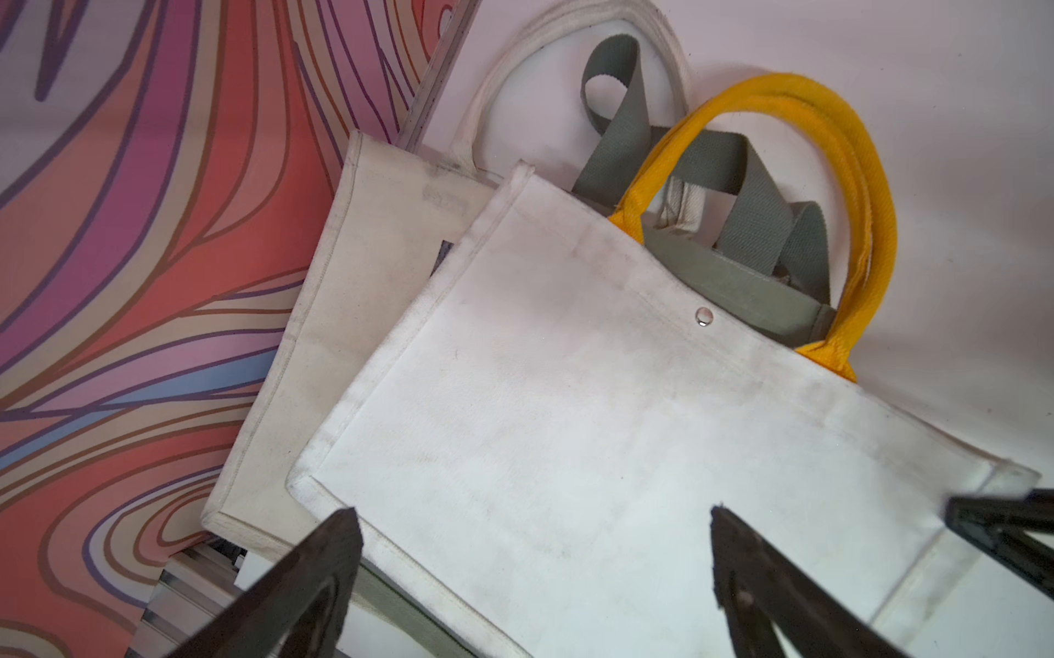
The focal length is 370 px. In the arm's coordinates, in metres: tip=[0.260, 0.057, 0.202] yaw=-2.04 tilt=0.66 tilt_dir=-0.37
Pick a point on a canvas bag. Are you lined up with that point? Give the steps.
Canvas bag: at (570, 455)
Going straight down, the gripper lands at: (547, 457)
Gap right in the picture ≈ 0.013 m
Gap up in the picture ≈ 0.000 m
Picture right, in the arm's axes = (cos(yaw), sin(yaw)) = (cos(-2.04), sin(-2.04)) = (-0.452, -0.892)
Picture up, in the arm's axes = (-sin(yaw), cos(yaw)) = (0.892, -0.452)
Move = gap right × picture right + gap up × picture up = 0.013 × (-0.452, -0.892) + 0.000 × (0.892, -0.452) = (-0.006, -0.012) m
New position = tip + move = (0.260, 0.057) + (-0.006, -0.012) = (0.254, 0.045) m
Distance to move = √((-0.006)² + (-0.012)²) = 0.013 m
Lined up (within 0.02 m)? 0.013 < 0.02, so yes
